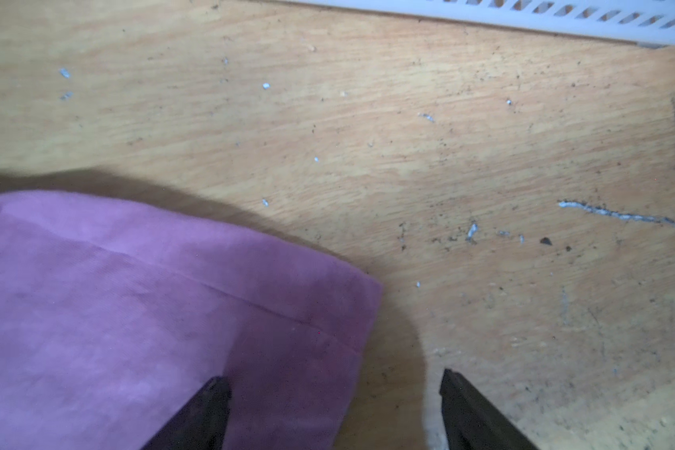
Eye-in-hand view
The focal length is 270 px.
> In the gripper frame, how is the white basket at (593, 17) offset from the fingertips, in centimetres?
Right 12.5 centimetres, then up 11.9 centimetres, then forward 9.5 centimetres
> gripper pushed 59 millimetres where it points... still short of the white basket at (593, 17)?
Yes
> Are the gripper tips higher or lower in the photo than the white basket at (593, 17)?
Lower
